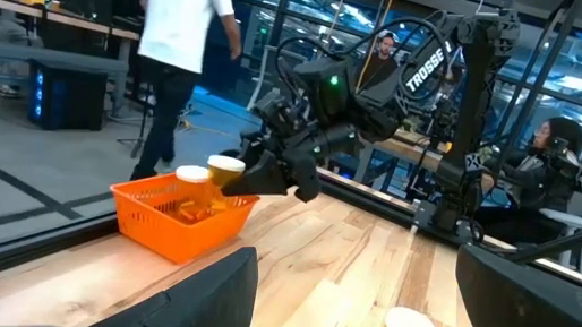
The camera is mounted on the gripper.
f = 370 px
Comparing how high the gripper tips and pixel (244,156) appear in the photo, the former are lower.
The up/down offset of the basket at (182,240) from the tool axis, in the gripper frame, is 4.5 inches down.
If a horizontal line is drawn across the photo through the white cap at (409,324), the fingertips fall above it.
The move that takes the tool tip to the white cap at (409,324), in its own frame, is 2.4 inches right, 6.1 inches down and 6.5 inches forward.
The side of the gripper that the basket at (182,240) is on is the left.
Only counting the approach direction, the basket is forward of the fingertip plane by 9.7 inches.
